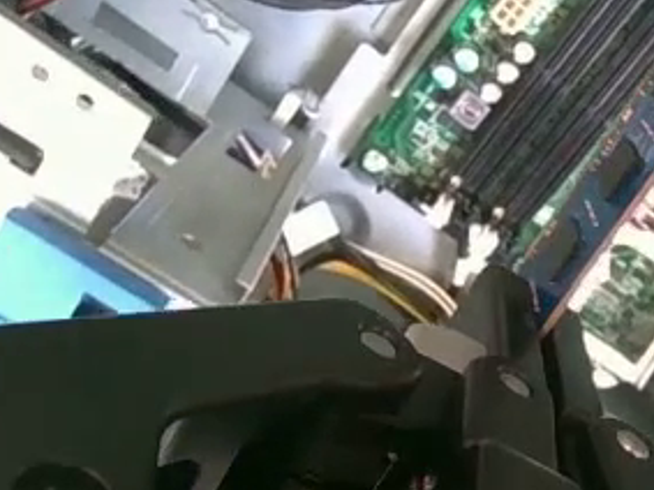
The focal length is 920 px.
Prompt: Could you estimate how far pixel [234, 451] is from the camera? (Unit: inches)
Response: Pixel [234, 451] sits about 3.7 in away.

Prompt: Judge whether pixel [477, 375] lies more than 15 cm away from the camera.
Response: No

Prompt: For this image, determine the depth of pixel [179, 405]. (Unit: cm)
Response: Close to 8.5 cm.

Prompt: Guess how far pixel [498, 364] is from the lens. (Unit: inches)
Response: The camera is 4.6 in from pixel [498, 364].

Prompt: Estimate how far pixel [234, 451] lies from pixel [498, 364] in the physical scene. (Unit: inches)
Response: The distance is about 1.6 in.

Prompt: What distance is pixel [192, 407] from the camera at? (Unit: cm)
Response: Close to 8.6 cm.

